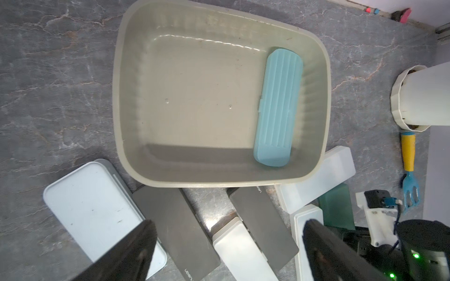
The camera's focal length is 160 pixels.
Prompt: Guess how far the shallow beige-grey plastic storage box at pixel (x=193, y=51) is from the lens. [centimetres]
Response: Approx. 29.3 cm

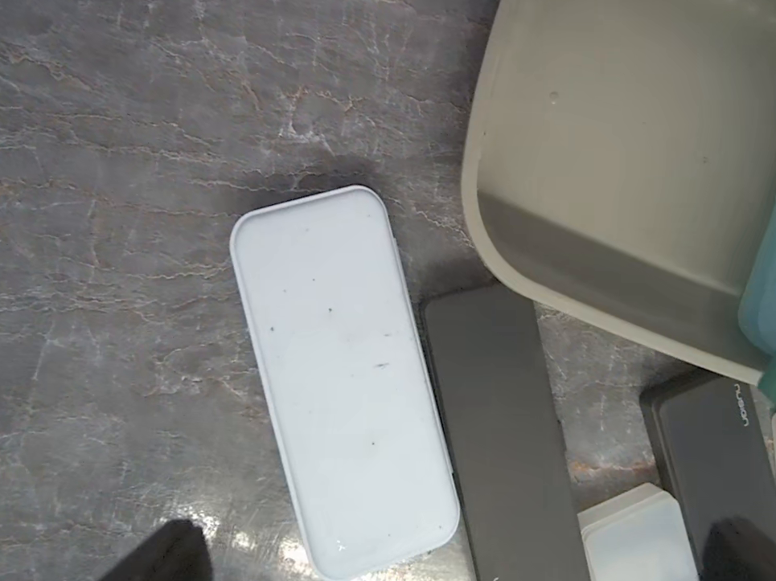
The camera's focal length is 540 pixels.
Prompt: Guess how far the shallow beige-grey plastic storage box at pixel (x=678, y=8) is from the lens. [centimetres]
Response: Approx. 38.8 cm

